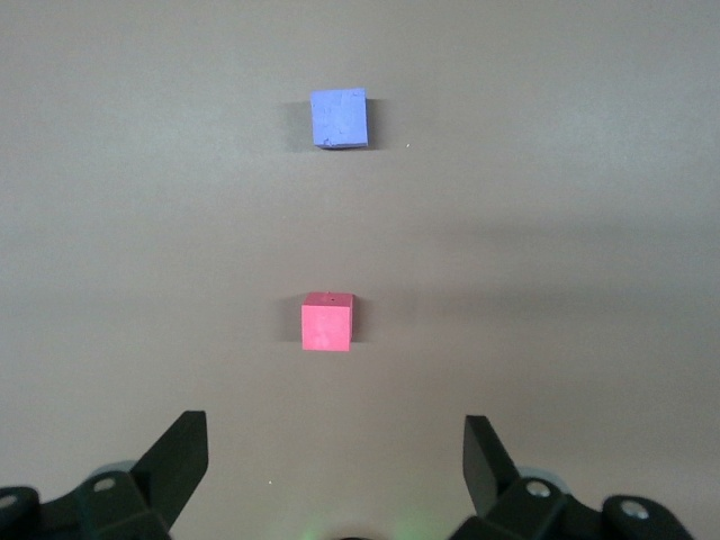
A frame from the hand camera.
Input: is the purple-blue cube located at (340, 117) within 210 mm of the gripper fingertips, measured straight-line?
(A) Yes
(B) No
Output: (B) No
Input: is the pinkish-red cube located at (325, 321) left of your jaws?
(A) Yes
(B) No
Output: (A) Yes
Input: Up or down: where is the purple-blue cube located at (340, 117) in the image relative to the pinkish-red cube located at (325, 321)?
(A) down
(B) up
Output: (B) up
